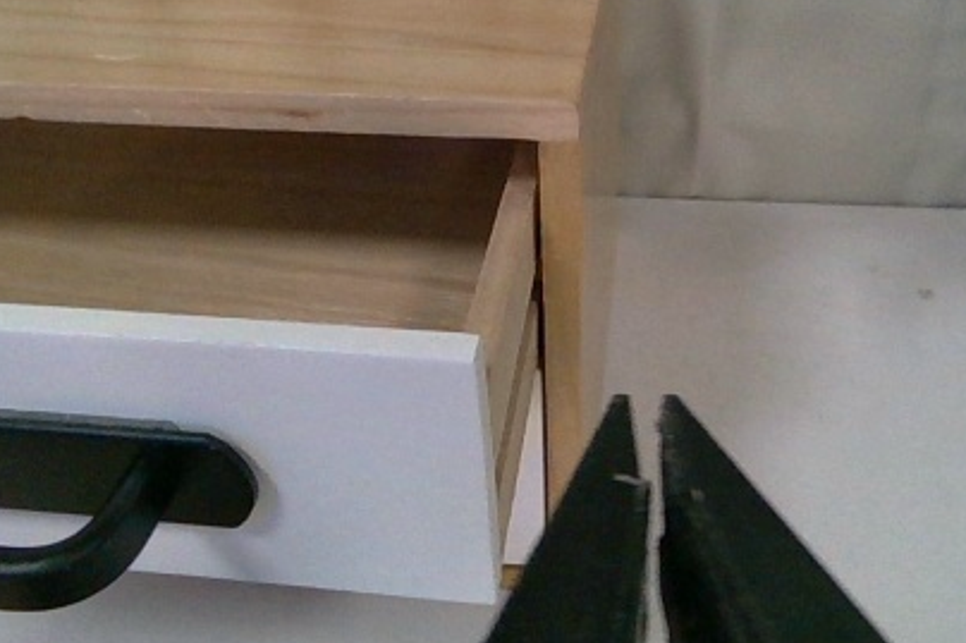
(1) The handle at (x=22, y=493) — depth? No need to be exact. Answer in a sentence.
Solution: Judging by eye, the handle at (x=22, y=493) is 8 inches from the camera.
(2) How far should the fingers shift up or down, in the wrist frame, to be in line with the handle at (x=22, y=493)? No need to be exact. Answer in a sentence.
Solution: On the wrist cam picture, the handle at (x=22, y=493) is away from where the fingers aim, vertically, by 4 inches down.
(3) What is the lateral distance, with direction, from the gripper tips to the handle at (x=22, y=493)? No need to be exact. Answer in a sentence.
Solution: In the left-right direction, the handle at (x=22, y=493) is displaced from the claw by 5 inches left.
